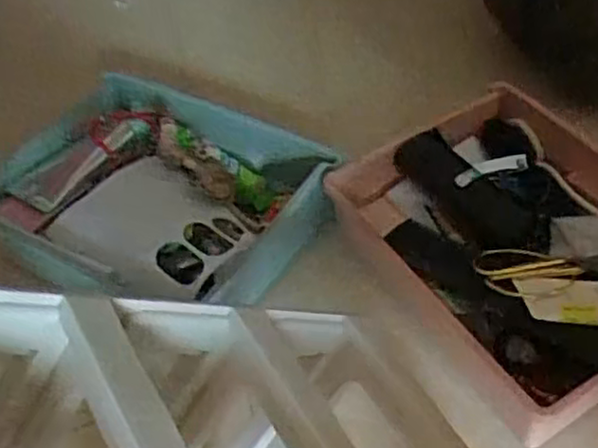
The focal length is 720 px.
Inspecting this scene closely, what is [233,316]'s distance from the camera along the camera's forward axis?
31.7cm

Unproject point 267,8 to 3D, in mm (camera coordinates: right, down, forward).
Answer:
(-48, -340, 1148)

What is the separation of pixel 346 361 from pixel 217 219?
0.780 ft

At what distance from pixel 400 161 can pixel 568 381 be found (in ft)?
0.677

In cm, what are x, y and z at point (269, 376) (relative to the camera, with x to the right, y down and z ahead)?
(-1.2, 6.3, 29.9)

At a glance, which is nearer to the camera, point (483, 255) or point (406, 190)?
point (483, 255)

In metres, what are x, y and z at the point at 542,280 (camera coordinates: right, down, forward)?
(0.164, 0.038, 0.474)

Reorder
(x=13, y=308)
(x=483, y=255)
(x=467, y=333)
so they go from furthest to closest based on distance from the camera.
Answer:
(x=483, y=255), (x=467, y=333), (x=13, y=308)

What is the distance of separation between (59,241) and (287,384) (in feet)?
1.132

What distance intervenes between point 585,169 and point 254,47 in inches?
31.17

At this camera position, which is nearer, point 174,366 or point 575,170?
point 174,366

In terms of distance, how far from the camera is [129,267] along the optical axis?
0.551 m

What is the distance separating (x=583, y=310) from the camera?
443mm

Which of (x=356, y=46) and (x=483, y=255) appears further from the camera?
(x=356, y=46)

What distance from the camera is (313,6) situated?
1.225m

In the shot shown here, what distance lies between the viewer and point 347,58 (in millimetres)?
1292

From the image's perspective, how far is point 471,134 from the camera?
0.610 meters

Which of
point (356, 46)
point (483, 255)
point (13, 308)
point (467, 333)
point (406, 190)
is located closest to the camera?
point (13, 308)

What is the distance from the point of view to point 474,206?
537mm

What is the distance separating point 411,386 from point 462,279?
7.12 inches

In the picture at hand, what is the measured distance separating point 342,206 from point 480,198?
4.16 inches

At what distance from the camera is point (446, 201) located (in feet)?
1.819

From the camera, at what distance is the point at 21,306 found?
25.3 cm
